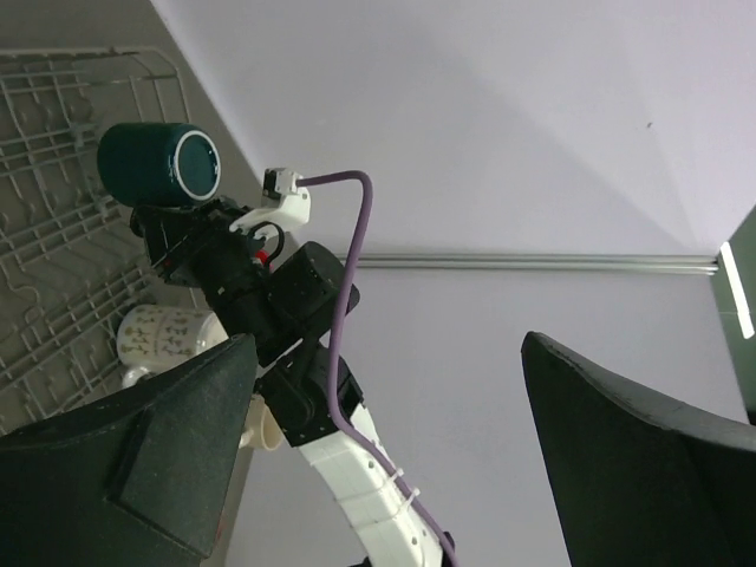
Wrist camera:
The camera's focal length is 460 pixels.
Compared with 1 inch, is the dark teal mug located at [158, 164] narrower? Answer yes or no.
No
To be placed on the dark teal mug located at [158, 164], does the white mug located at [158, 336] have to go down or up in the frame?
Up
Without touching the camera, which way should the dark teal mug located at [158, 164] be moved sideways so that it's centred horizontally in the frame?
Right
